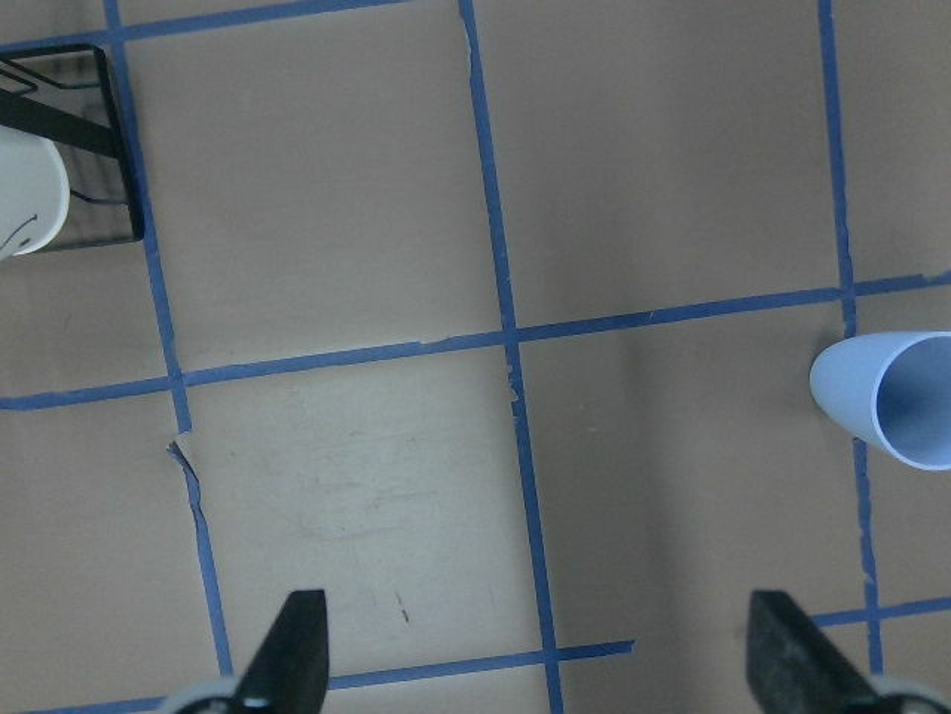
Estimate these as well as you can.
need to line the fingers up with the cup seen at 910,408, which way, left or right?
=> right
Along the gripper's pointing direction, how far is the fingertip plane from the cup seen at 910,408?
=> ~30.4 cm
